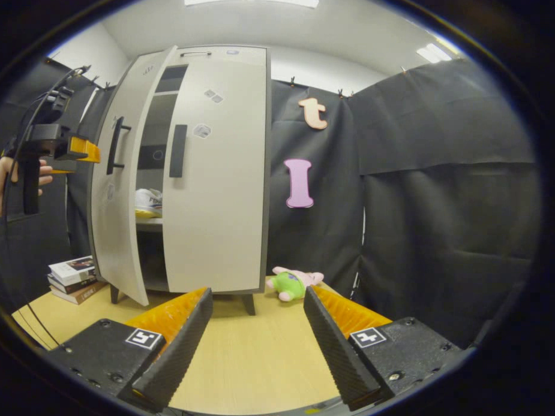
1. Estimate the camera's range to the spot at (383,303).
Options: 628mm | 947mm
947mm
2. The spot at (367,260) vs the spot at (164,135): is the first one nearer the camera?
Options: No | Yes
No
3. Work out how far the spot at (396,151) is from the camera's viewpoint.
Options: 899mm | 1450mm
899mm
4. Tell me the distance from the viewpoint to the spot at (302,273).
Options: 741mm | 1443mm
741mm
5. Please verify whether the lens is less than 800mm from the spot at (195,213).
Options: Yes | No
Yes
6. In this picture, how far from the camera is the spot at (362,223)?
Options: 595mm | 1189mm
1189mm
